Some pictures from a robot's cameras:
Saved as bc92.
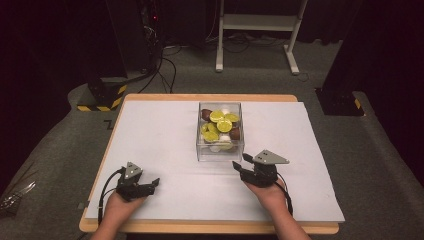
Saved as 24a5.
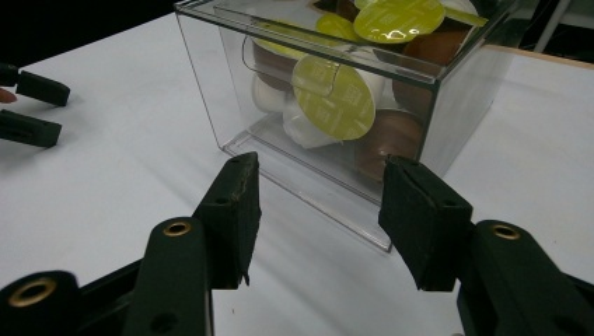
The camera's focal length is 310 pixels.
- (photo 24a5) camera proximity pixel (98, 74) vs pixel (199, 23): pixel (199, 23)
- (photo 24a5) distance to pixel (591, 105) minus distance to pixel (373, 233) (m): 0.07
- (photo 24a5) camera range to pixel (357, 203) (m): 0.21
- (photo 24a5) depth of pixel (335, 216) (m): 0.20
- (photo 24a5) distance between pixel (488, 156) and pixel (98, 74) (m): 0.42
